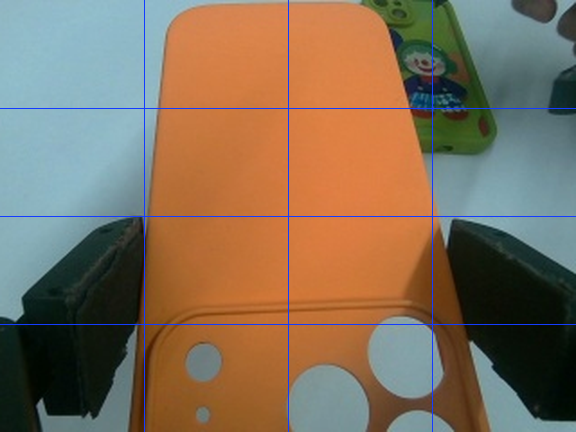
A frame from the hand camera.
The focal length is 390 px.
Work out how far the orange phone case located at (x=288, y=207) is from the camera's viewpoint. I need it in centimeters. 9
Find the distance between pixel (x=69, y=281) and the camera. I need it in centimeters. 6
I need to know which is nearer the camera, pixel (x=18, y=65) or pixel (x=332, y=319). pixel (x=332, y=319)
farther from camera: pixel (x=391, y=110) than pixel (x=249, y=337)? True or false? true
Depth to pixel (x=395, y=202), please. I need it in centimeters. 9
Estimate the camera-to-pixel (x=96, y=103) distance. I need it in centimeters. 25
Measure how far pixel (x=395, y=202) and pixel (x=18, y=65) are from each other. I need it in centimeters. 28
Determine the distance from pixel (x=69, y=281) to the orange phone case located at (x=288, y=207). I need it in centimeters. 5
